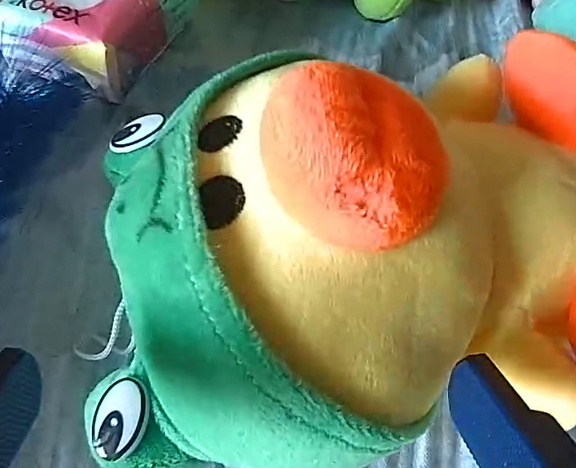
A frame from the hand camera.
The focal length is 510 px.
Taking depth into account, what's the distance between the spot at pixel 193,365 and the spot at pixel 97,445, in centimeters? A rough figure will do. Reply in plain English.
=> Straight-line distance, the spot at pixel 193,365 to the spot at pixel 97,445: 5 centimeters.
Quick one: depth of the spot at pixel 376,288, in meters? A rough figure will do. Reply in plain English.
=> The spot at pixel 376,288 sits 0.11 meters from the camera.
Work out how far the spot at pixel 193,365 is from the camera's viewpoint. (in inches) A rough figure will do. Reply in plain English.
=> The camera sees the spot at pixel 193,365 at a depth of 4 inches.
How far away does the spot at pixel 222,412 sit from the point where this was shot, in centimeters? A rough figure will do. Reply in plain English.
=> The spot at pixel 222,412 is at a depth of 11 centimeters.
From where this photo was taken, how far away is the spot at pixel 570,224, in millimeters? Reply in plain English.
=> The depth of the spot at pixel 570,224 is 133 millimeters.
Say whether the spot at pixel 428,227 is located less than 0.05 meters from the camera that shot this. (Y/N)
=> N.
